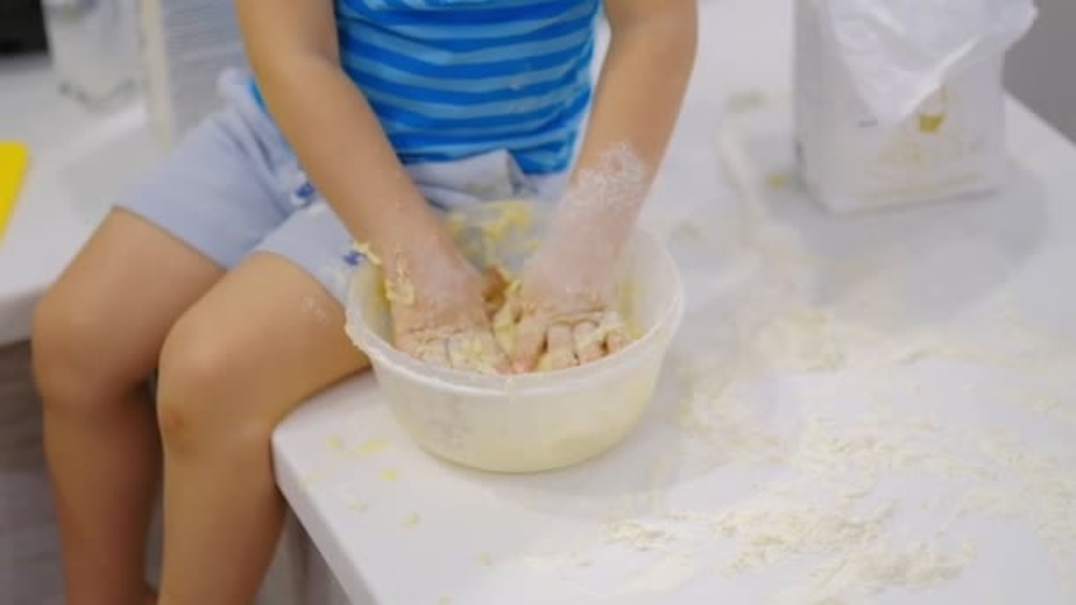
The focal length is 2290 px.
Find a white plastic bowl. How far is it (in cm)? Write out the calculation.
Position in the image: (528, 398)
Edges: (386, 398), (662, 359)
Size in the image = sqrt((662 - 386)^2 + (398 - 359)^2) = 279 px
Actual size ≈ 18.5 cm
Distance from the camera = focal length * actual size / size in the image = 2290 * 18.5 / 279 = 151.8 cm
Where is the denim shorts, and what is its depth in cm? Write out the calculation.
Position in the image: (278, 199)
Edges: (133, 188), (554, 195)
Size in the image = sqrt((554 - 133)^2 + (195 - 188)^2) = 421 px
Actual size ≈ 31.7 cm
Distance from the camera = focal length * actual size / size in the image = 2290 * 31.7 / 421 = 172.4 cm
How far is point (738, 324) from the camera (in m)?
1.701
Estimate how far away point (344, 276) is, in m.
1.626
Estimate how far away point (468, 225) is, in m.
1.667
